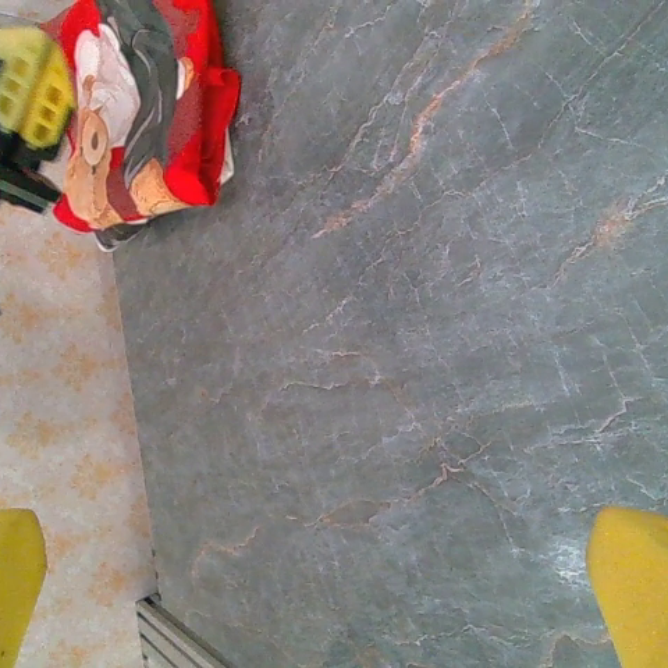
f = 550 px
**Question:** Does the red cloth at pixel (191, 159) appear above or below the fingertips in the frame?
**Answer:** above

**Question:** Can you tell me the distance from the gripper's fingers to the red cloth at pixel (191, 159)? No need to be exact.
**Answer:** approximately 0.33 metres

